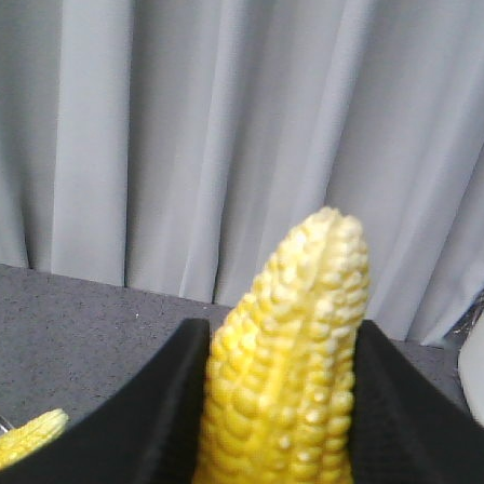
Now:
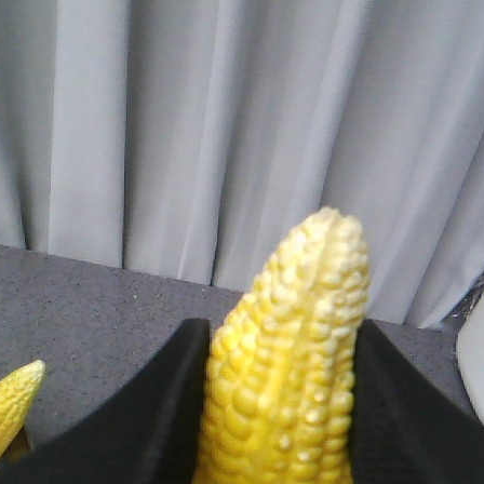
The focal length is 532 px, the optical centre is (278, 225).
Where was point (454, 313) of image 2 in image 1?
[455, 329]
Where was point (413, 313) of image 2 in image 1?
[414, 330]
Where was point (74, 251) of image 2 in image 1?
[76, 269]
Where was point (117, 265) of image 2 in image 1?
[119, 283]
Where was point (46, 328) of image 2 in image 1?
[49, 348]
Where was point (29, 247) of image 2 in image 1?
[32, 267]
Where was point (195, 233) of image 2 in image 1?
[196, 251]
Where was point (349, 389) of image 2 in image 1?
on the gripper
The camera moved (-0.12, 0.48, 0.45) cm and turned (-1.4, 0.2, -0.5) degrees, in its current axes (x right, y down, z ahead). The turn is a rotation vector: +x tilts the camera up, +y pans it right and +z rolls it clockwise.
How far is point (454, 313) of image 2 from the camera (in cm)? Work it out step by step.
In image 1: (455, 329)
Lens distortion: small
Corrected for the turn = (455, 329) rotated by (1.4, -0.2, 0.5) degrees = (451, 317)
Parallax in y = 317 - 313 = 4 px, too small to triangulate
Depth ≈ 73.5 cm
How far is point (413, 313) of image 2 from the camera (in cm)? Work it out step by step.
In image 1: (414, 330)
Lens distortion: small
Corrected for the turn = (414, 330) rotated by (1.4, -0.2, 0.5) degrees = (411, 318)
Parallax in y = 318 - 313 = 5 px, too small to triangulate
Depth ≈ 73.8 cm
